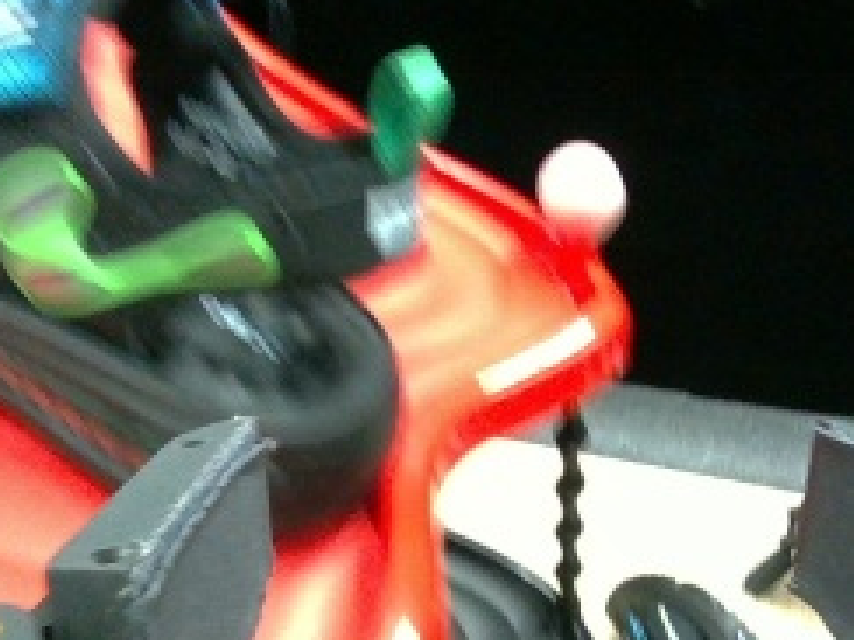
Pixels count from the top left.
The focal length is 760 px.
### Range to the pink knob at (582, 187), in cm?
Roughly 27.4 cm from the viewpoint.

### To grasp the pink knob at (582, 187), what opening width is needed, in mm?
About 32 mm.

